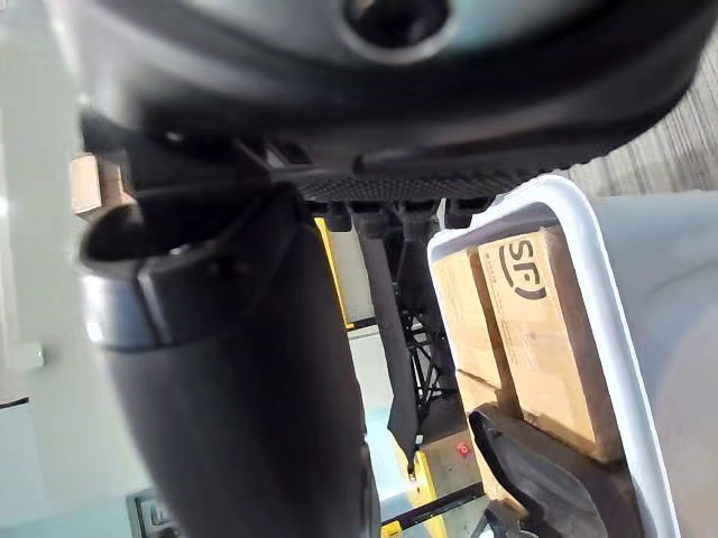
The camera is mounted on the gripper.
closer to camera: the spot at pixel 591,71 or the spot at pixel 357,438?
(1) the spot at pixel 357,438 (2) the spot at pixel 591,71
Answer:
(2) the spot at pixel 591,71
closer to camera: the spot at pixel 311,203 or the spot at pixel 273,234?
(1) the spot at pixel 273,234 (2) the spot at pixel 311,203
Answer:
(1) the spot at pixel 273,234
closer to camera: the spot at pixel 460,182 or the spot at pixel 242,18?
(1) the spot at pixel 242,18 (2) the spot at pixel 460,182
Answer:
(1) the spot at pixel 242,18
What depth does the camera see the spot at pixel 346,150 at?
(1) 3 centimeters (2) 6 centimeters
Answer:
(2) 6 centimeters
